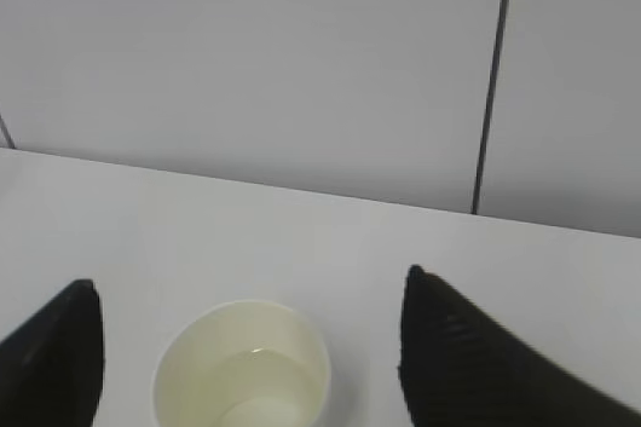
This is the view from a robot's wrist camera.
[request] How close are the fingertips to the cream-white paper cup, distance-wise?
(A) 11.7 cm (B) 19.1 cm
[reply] B
